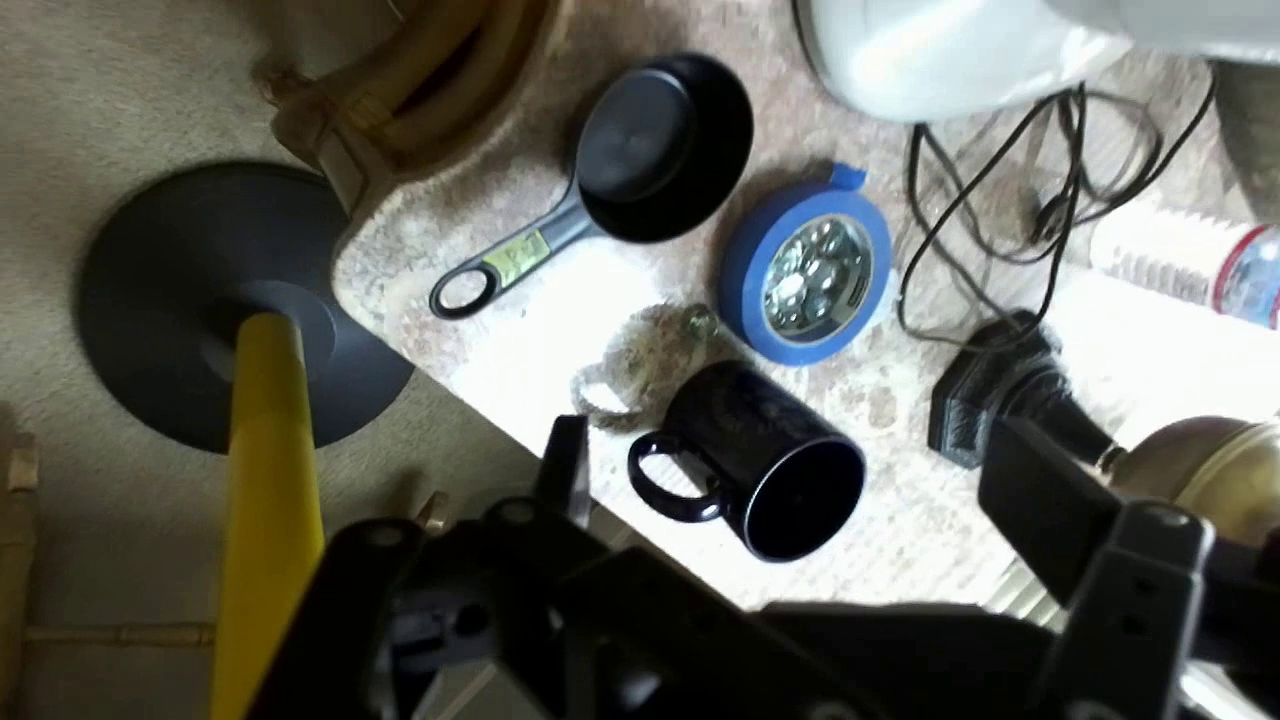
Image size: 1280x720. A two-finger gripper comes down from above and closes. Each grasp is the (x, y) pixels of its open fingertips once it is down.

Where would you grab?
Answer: [[647, 159], [722, 213]]

